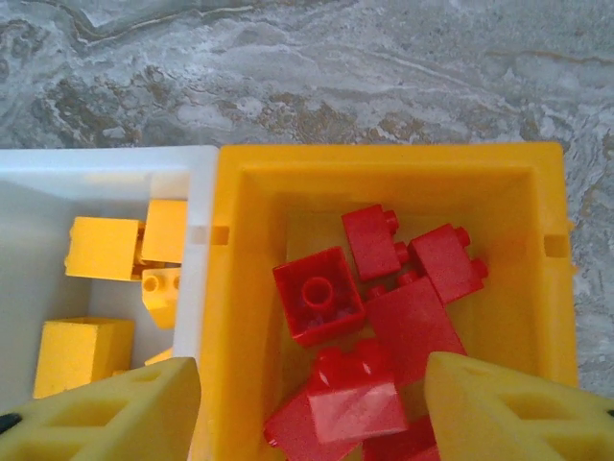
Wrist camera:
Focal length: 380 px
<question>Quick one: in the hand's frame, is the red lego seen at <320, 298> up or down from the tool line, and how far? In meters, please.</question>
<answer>The up/down offset of the red lego seen at <320, 298> from the tool axis, in the end effector's frame, is 0.029 meters down.</answer>
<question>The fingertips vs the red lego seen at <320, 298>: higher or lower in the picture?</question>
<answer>The fingertips are lower in the picture.</answer>
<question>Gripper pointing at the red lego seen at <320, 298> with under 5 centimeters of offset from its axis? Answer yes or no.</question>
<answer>Yes</answer>
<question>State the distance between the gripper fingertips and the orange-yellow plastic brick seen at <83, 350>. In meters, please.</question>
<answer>My estimate: 0.150 meters.</answer>
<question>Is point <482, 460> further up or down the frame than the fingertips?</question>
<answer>In the frame, point <482, 460> appears further down.</answer>
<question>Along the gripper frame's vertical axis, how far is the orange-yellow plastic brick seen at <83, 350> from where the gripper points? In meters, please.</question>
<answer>The TCP, moving up or down in gripper coordinates to center on the orange-yellow plastic brick seen at <83, 350>, needs to go 0.062 meters down.</answer>
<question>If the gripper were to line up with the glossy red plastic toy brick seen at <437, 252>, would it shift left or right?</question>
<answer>Hmm, right.</answer>
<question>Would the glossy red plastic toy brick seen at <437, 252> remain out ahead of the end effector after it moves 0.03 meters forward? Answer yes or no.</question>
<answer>Yes</answer>
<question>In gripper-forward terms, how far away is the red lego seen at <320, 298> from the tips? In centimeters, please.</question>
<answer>The red lego seen at <320, 298> is 7.3 centimeters ahead.</answer>
